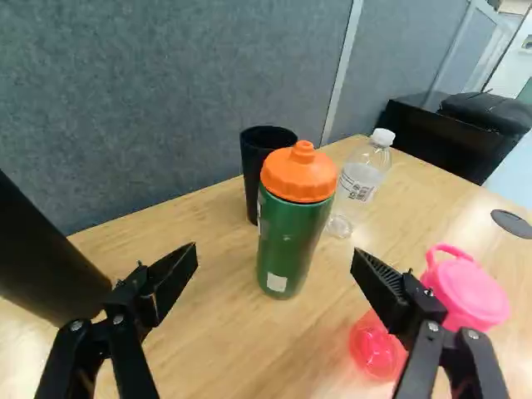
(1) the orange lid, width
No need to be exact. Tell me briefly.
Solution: Around 66 millimeters, I'd say.
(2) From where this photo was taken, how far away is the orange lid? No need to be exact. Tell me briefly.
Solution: Maybe 157 millimeters.
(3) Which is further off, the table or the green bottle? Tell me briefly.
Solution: The table is more distant.
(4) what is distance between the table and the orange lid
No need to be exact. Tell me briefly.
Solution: It's about 223 millimeters.
